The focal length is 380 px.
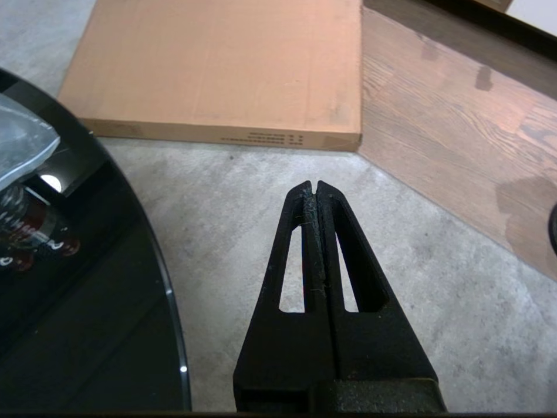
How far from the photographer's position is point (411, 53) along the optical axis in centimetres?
103.0

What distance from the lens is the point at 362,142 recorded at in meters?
0.91

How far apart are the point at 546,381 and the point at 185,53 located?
3.329 ft

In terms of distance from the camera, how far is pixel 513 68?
0.99m

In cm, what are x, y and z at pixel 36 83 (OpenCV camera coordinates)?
(-64.7, -33.7, 103.2)

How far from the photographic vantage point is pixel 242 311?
2.442 ft

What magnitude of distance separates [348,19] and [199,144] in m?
0.50

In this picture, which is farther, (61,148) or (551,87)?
(551,87)

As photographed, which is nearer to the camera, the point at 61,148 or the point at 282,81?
the point at 61,148

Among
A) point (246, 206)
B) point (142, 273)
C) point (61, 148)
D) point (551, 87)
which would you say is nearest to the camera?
point (142, 273)

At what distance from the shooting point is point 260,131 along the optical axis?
0.85 meters

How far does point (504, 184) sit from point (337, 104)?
1.348ft

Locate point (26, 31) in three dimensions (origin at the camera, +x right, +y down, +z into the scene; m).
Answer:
(-0.732, -0.514, 1.121)

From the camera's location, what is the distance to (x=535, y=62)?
99.4 centimetres

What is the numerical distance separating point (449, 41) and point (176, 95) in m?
0.74

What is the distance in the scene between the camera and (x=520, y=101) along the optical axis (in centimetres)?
94.4

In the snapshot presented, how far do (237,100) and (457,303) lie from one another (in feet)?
2.06

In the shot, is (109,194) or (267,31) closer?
(109,194)

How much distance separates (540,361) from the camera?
0.68 meters

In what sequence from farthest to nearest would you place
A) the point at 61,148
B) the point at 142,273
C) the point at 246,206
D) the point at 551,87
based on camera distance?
the point at 551,87, the point at 246,206, the point at 61,148, the point at 142,273

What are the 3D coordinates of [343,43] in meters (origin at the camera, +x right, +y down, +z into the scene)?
(0.159, -0.406, 0.951)

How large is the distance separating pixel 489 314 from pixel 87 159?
72.6 centimetres

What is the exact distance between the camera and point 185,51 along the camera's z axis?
94.2 centimetres
